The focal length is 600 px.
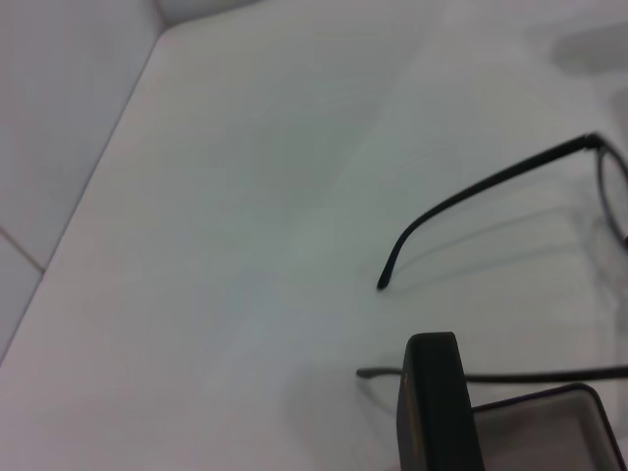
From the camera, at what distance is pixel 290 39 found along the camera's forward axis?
648 millimetres

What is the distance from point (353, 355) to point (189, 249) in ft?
0.586

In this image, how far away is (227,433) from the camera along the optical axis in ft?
1.226

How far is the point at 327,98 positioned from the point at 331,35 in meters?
0.107

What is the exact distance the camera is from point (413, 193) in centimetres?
44.7

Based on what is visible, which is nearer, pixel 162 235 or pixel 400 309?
pixel 400 309

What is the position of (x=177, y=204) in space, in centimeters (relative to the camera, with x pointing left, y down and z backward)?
(11.6, -3.0, -53.2)

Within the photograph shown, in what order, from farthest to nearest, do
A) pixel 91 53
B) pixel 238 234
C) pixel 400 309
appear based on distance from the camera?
pixel 91 53 > pixel 238 234 > pixel 400 309

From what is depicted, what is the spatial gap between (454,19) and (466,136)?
16.7 cm

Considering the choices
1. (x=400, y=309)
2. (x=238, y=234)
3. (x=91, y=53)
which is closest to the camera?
(x=400, y=309)

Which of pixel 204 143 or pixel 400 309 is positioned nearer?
pixel 400 309

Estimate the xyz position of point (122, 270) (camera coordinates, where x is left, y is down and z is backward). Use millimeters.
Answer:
(154, 27, -500)

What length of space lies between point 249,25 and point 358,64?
0.624 ft

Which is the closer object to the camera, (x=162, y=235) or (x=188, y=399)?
(x=188, y=399)

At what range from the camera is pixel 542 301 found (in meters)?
0.361

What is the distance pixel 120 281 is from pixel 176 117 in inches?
8.27

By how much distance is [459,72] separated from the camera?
0.518 metres

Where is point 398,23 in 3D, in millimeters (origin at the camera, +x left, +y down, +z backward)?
(-91, -214, -599)

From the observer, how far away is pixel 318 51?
615 mm

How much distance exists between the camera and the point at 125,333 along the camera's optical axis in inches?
17.89

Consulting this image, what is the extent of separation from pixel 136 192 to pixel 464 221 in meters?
0.309

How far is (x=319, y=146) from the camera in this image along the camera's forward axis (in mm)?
518

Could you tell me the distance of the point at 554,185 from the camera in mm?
411
